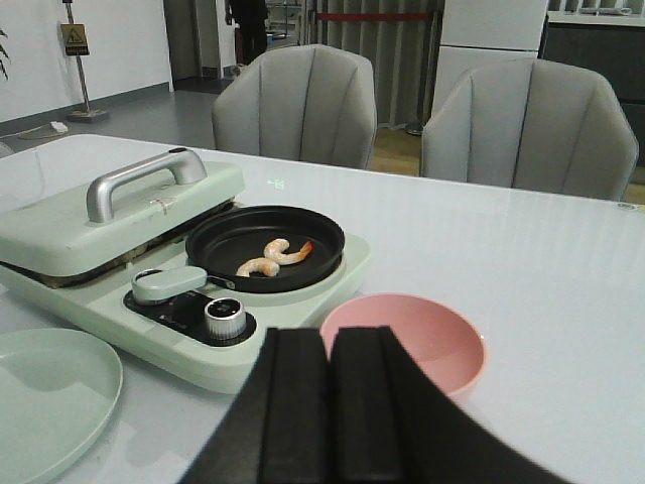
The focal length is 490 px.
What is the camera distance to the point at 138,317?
0.417m

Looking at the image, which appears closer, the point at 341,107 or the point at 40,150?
the point at 40,150

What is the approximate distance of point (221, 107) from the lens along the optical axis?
1.367 m

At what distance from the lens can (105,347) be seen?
17.17 inches

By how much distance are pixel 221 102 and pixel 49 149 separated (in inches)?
18.91

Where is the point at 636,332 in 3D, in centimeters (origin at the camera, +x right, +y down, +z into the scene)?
(32.3, 10.4, 51.1)

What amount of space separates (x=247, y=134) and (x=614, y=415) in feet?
3.871

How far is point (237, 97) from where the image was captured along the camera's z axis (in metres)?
1.378

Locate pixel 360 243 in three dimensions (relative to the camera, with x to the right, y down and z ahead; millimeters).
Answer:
(45, 14, 550)

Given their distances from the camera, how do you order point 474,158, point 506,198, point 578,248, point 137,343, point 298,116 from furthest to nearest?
point 298,116 > point 474,158 > point 506,198 > point 578,248 > point 137,343

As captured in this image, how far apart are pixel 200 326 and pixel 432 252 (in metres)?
0.355

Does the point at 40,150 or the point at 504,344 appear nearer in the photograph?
the point at 504,344

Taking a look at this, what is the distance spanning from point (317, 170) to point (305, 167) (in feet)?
0.098

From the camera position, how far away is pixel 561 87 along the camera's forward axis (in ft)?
3.864

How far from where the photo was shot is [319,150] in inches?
54.72

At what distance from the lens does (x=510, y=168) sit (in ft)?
4.109

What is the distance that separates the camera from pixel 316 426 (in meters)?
0.081

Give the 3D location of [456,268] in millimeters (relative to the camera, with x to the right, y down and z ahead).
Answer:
(171, 48, 622)

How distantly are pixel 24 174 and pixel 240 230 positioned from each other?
548mm

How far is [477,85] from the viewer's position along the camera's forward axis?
1.224 m

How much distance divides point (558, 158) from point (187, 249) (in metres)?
1.002

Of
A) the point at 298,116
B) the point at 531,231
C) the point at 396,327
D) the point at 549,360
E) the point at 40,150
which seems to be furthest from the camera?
the point at 298,116

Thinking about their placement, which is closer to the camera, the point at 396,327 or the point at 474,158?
the point at 396,327
